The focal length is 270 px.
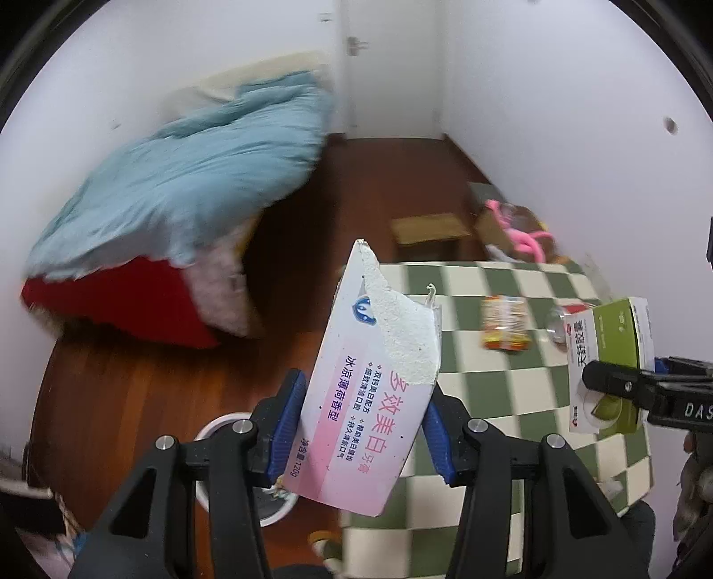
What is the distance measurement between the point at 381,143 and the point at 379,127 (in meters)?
0.208

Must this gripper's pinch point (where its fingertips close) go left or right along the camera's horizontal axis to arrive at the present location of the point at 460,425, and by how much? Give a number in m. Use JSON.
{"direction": "right", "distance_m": 0.032}

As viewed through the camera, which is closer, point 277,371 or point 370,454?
point 370,454

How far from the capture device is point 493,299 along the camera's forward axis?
442 millimetres

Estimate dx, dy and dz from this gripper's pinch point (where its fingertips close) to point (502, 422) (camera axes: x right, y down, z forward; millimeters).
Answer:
(210, 143, 205)

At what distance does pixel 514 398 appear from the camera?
356 millimetres

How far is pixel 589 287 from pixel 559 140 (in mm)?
761

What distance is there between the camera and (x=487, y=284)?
19.78 inches

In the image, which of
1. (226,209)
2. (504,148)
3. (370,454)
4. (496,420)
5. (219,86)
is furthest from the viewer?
(219,86)

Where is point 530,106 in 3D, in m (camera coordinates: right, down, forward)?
(0.828, -0.946, 0.872)

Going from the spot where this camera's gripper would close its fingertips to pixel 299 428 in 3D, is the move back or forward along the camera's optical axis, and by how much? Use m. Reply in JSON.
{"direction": "back", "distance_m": 0.037}

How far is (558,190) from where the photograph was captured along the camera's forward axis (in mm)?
872

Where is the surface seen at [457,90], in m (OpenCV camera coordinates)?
(0.803, -1.738, 1.645)

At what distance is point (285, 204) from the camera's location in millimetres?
1499

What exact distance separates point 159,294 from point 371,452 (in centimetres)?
84.1

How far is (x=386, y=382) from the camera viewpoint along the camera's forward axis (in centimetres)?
9.4

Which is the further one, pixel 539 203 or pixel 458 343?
pixel 539 203

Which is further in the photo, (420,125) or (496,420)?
(420,125)

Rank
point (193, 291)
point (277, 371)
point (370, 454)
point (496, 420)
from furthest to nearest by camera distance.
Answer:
point (277, 371) > point (193, 291) > point (496, 420) > point (370, 454)

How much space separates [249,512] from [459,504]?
1.159ft

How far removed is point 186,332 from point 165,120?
238.2cm

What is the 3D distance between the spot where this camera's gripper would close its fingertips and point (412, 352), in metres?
0.042

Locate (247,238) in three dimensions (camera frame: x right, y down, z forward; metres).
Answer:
(-0.316, -0.178, 0.707)

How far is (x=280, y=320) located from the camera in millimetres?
996

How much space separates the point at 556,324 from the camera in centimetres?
39.0

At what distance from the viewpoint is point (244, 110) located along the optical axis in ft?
4.249

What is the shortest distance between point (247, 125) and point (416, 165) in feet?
4.089
